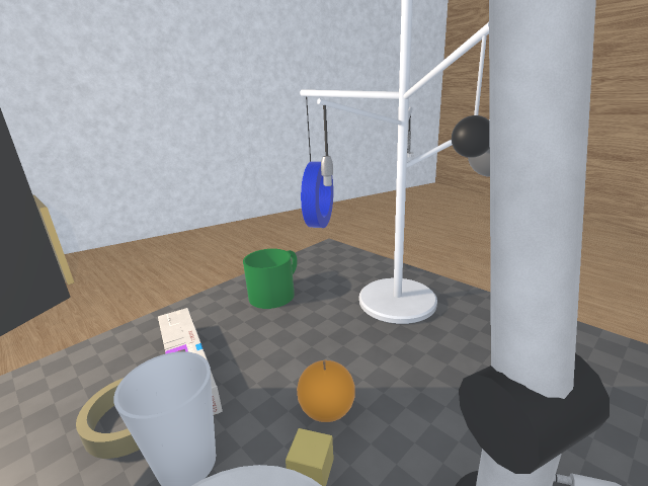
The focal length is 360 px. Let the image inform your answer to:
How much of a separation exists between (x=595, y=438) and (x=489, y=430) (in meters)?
0.237

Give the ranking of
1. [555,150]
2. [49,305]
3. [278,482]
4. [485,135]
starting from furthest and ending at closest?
[49,305], [485,135], [278,482], [555,150]

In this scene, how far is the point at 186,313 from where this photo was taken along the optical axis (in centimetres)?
54.2

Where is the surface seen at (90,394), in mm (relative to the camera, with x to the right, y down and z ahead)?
(-294, 190, 454)

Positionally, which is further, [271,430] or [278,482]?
[271,430]

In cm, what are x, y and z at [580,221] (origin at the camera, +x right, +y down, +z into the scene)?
(13.0, -1.1, 18.3)

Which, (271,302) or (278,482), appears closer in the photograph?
(278,482)

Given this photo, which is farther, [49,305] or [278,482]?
[49,305]

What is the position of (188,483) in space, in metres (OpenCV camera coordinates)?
(-0.125, 0.223, 0.335)

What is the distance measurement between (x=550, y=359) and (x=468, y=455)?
0.215 m

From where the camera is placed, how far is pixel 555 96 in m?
0.164

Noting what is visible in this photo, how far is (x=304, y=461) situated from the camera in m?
0.321

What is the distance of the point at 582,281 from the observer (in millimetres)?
2259

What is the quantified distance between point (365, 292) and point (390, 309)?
0.215ft

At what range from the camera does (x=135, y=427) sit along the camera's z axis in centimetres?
29.3

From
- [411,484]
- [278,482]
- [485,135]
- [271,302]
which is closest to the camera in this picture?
[278,482]

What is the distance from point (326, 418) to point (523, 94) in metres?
0.339

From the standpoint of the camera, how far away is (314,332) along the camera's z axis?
1.799 ft

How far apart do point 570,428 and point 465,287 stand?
0.464 meters

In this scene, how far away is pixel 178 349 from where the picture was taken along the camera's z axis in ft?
1.522

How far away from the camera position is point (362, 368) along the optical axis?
18.64 inches

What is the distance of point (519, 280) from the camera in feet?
0.633

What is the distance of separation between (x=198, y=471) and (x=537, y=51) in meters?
0.406
